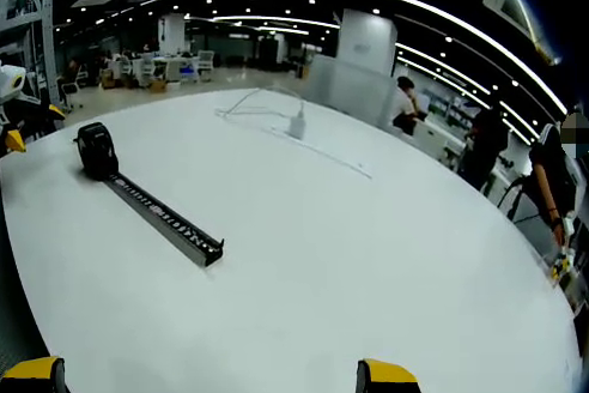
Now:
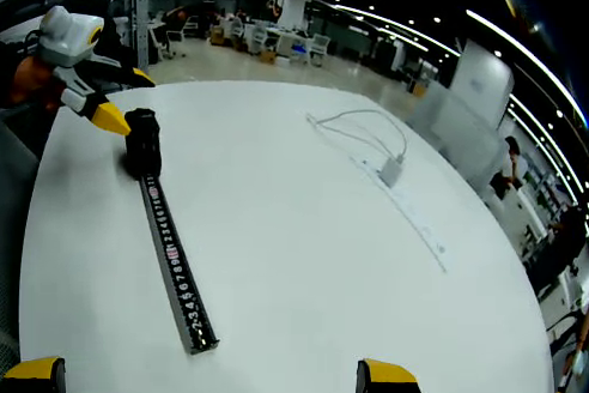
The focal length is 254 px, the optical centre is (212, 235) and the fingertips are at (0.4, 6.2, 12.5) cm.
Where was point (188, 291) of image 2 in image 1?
[181, 226]
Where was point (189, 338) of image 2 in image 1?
[199, 253]
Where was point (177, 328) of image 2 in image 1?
[185, 255]
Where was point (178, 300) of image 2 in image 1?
[177, 233]
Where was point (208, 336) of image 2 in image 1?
[213, 246]
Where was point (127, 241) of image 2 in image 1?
[111, 222]
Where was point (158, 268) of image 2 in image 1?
[149, 225]
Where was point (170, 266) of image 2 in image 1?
[160, 217]
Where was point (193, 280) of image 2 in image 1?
[182, 219]
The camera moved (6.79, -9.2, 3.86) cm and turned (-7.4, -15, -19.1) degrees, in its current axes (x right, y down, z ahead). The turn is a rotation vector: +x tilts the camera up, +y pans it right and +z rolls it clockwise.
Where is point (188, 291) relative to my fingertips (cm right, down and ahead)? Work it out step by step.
In image 1: (181, 226)
Lens distortion: small
Corrected for the turn = (181, 226) rotated by (7.4, 15, 19.1) degrees = (257, 194)
Disparity in y = 194 − 291 = -97 px
Pixels from centre = 194 − 235 = -41 px
Depth = (focal length × move down − pixels from centre × move ahead) / disparity = (254 × (-9.2) − (-41) × 3.86) / (-97) = (-2336.8 − (-158.26)) / (-97) = -2178.54 / (-97) = 22.5 cm
Right of the camera = (x − centre x) × depth / focal length = (188 − 212) × 22.5 / 254 = -2.1 cm
Down from the camera = (y − centre y) × depth / focal length = (291 − 235) × 22.5 / 254 = 5.0 cm
Offset = (right, down, depth) − fingertips = (-2.1, 5.0, 22.5) − (0.4, 6.2, 12.5) = (-2.5, -1.2, 10.0) cm
Between the fingers? no
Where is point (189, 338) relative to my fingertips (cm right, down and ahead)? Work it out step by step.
In image 1: (199, 253)
Lens distortion: small
Corrected for the turn = (199, 253) rotated by (7.4, 15, 19.1) degrees = (265, 226)
Disparity in y = 226 − 338 = -112 px
Pixels from centre = 226 − 235 = -9 px
Depth = (focal length × move down − pixels from centre × move ahead) / disparity = (254 × (-9.2) − (-9) × 3.86) / (-112) = (-2336.8 − (-34.74)) / (-112) = -2302.06 / (-112) = 20.6 cm
Right of the camera ≈ -1.9 cm
Down from the camera ≈ 8.9 cm
Offset = (right, down, depth) − fingertips = (-1.9, 8.9, 20.6) − (0.4, 6.2, 12.5) = (-2.3, 2.7, 8.1) cm
Between the fingers? no
